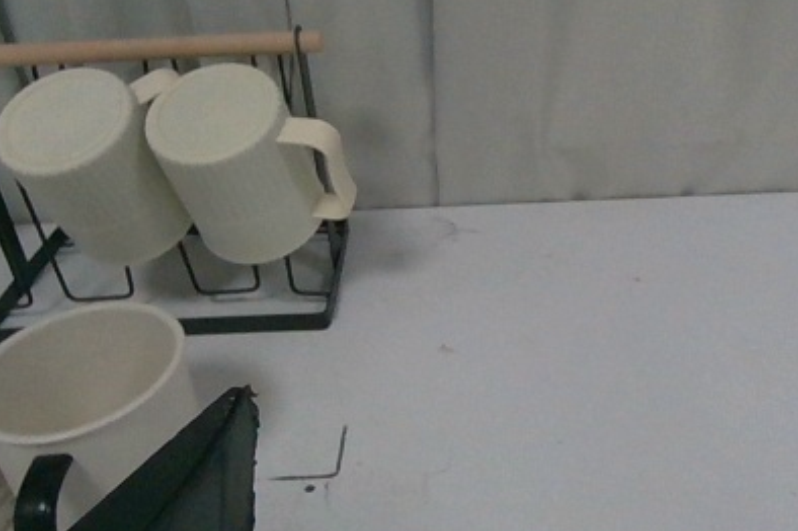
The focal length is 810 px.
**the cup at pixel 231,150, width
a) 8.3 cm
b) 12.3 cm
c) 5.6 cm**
a) 8.3 cm

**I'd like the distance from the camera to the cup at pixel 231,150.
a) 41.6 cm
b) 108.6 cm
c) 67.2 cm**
a) 41.6 cm

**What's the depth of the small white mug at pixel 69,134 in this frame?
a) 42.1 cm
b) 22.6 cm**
a) 42.1 cm

